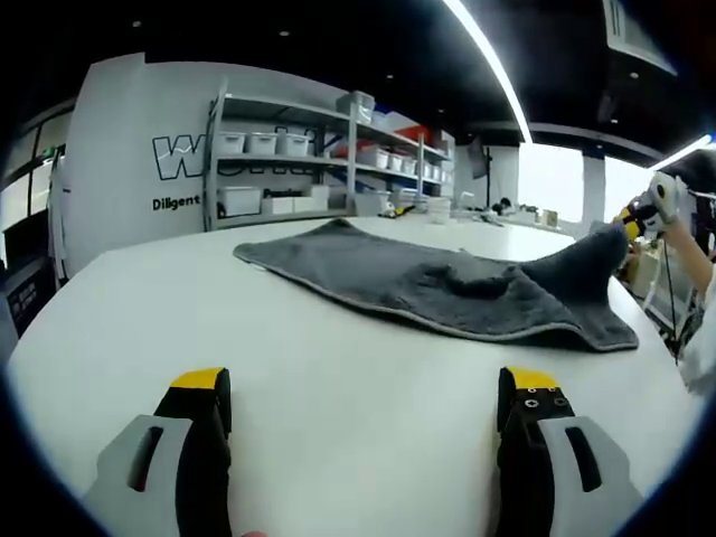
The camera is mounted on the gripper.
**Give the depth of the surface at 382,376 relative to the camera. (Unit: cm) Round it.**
About 14 centimeters.

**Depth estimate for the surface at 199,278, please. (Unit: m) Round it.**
Looks like 0.29 meters.

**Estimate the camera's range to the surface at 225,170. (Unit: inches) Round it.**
The camera is 81 inches from the surface at 225,170.

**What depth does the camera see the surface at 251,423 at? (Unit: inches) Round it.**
Close to 4 inches.

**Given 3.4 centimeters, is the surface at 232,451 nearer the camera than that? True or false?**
False

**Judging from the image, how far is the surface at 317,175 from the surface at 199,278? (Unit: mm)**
Somewhere around 2970 millimeters.

